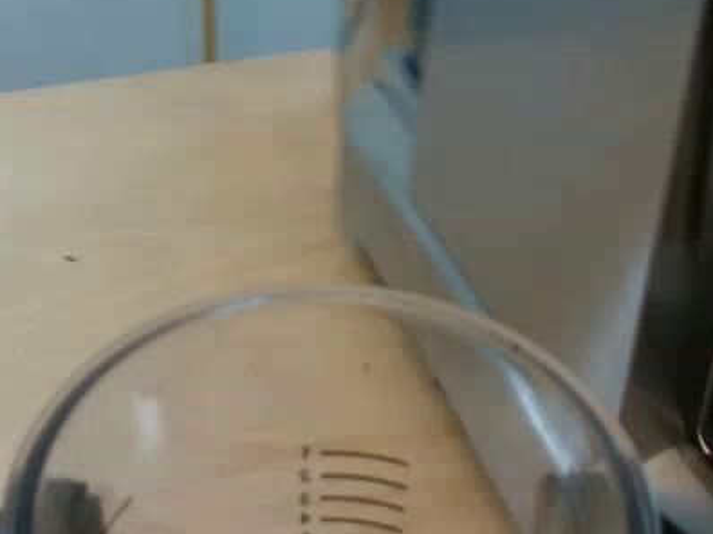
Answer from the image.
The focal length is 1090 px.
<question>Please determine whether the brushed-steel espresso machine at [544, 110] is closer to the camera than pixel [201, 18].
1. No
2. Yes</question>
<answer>2</answer>
